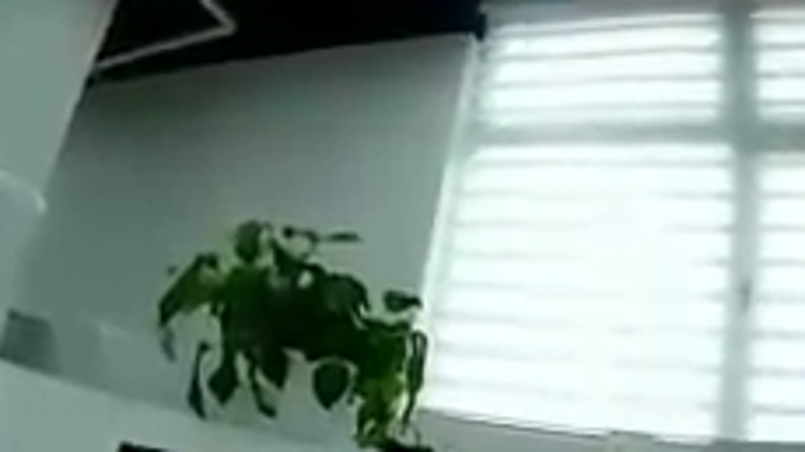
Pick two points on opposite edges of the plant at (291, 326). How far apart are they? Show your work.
Physical span ≈ 39.6 cm
Endpoints: (163, 300), (424, 353)
Span in pixels = sqrt((424 - 163)^2 + (353 - 300)^2) = 266 px
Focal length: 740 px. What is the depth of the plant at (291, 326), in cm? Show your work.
Depth = focal length * physical span / span in pixels = 740 * 39.6 / 266 = 110.2 cm
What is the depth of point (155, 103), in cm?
395.0
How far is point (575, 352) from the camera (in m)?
2.470
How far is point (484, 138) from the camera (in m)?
2.993
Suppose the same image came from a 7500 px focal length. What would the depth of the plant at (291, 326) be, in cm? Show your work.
Depth = focal length * physical span / span in pixels = 7500 * 39.6 / 266 = 1116.5 cm
